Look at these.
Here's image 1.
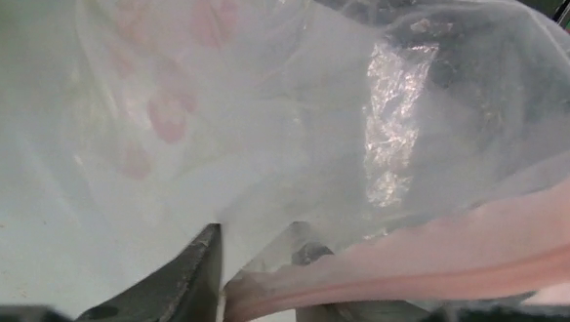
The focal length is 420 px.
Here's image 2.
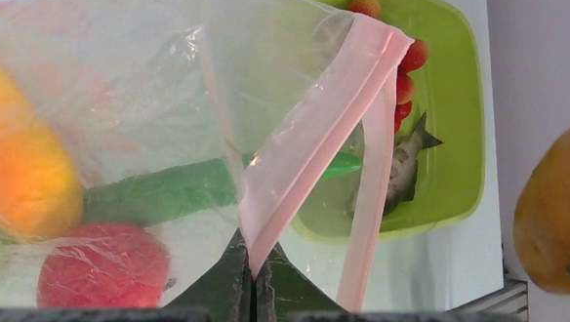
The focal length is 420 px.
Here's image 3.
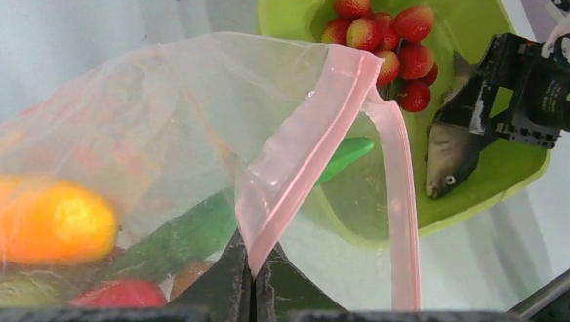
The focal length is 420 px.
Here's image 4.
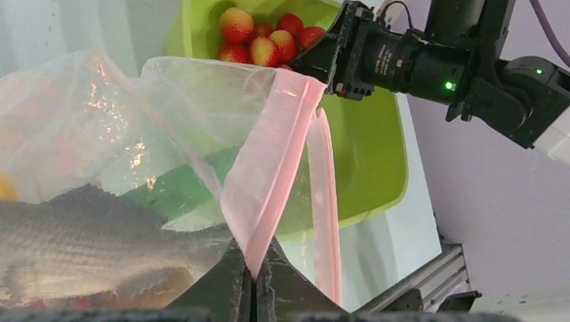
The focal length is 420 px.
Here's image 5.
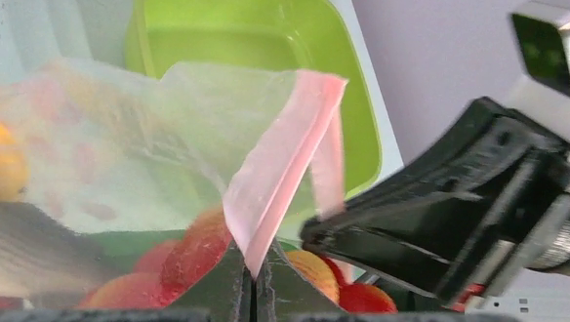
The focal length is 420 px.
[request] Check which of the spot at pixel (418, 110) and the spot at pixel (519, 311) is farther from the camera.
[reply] spot at pixel (418, 110)
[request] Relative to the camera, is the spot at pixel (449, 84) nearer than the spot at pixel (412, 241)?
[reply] No.
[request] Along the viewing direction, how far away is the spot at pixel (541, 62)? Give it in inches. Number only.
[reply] 8.2
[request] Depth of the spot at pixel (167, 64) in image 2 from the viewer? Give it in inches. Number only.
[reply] 14.2
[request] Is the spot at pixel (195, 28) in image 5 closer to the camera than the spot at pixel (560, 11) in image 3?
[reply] No.
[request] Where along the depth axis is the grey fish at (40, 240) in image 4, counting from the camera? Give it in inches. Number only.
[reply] 11.3
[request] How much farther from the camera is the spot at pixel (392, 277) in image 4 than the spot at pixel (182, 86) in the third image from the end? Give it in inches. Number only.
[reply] 12.7
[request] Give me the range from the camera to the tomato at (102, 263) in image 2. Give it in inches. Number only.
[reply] 11.4
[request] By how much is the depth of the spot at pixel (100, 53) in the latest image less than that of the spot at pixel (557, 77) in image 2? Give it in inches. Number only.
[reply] 13.5
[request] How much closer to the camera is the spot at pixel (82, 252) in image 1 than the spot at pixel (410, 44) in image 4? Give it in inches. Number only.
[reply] 4.4
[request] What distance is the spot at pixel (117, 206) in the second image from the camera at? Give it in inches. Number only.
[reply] 12.3
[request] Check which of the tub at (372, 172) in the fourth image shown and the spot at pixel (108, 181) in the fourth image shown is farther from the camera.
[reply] tub at (372, 172) in the fourth image shown
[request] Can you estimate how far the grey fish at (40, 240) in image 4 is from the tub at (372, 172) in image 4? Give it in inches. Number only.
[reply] 18.3
